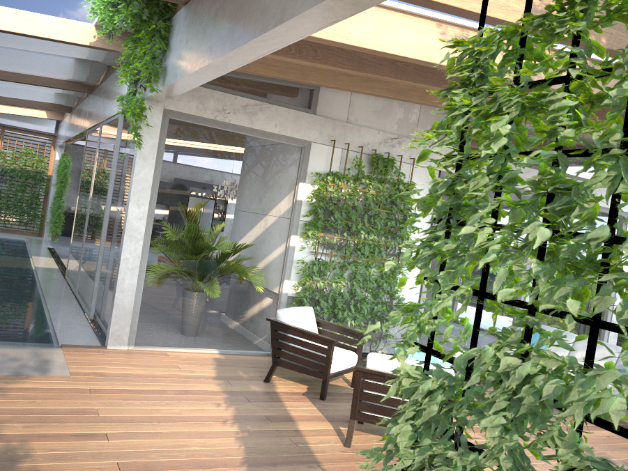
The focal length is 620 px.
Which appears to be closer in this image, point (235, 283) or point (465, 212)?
point (465, 212)

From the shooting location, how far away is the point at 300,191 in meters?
7.51

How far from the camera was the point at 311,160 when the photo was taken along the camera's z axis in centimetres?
756

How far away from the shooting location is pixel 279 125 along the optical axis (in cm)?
729

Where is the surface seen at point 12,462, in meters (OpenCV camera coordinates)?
(-1.79, 1.34, 3.67)

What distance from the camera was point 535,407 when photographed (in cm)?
163

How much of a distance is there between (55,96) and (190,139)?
8469 millimetres

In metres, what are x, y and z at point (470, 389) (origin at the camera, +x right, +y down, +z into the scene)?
(0.46, 0.45, 1.83)

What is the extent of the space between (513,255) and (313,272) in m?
5.90

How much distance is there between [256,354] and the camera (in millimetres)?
7437

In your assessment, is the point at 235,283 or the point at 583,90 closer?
the point at 583,90

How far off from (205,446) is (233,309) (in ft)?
9.82

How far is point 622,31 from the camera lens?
464cm

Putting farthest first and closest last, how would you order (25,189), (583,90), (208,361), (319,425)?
(25,189) → (208,361) → (319,425) → (583,90)

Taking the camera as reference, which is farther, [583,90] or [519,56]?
[519,56]

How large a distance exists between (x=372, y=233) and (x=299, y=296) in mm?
1269

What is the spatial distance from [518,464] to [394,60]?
5264 mm

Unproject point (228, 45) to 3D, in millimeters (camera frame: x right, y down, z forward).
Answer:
(-574, -1271, 4130)

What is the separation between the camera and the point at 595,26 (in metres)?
1.57

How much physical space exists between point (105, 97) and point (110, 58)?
1093mm

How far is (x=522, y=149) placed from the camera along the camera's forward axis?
5.98 feet

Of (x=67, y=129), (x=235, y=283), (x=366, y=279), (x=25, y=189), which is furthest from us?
(x=25, y=189)

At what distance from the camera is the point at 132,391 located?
5346 millimetres
